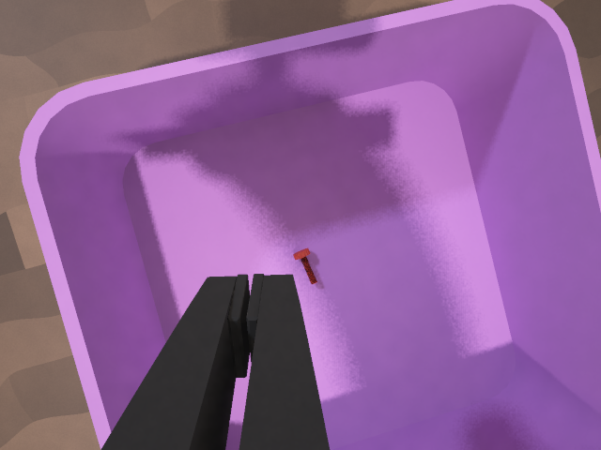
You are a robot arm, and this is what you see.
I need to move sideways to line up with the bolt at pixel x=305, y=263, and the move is 1.5 cm right.
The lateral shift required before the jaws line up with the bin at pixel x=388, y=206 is 6.5 cm right.
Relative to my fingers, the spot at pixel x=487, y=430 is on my right.
